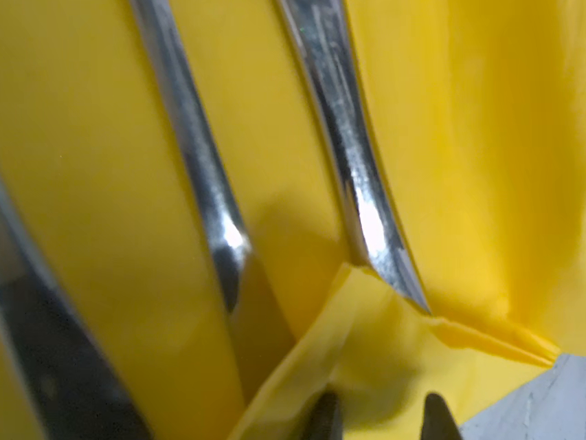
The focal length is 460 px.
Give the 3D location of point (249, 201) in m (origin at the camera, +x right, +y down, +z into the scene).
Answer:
(-0.007, -0.003, 0.082)

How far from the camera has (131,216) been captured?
74 millimetres

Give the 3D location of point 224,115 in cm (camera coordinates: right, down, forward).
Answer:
(-1.0, -1.6, 7.5)

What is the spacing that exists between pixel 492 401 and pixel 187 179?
0.339 ft

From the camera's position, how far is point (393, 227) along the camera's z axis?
96mm

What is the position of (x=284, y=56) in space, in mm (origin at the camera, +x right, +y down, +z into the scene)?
(-1, -26, 76)

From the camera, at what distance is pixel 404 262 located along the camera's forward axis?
0.331ft

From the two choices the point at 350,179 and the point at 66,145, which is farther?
the point at 350,179

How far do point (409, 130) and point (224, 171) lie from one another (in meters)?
0.038

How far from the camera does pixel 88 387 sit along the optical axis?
3.07 inches

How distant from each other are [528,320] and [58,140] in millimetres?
109

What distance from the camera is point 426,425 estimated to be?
0.284 feet

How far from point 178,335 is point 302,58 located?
0.154 ft

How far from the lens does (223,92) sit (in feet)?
0.243

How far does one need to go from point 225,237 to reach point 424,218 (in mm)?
44

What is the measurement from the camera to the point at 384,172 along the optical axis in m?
0.092

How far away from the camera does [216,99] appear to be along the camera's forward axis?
0.243 feet

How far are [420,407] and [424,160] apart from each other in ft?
0.176

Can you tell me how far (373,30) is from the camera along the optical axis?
81 millimetres

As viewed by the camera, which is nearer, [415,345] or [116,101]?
[116,101]

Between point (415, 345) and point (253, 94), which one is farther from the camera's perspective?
point (415, 345)
